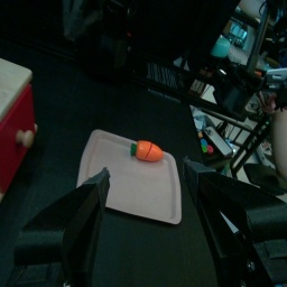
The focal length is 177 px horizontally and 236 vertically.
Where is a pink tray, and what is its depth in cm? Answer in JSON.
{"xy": [123, 192], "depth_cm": 38.4}
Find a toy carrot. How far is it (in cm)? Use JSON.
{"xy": [146, 149], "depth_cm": 43.7}
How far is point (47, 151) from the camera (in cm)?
37.7
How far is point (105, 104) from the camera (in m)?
0.53
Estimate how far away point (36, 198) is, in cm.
31.9
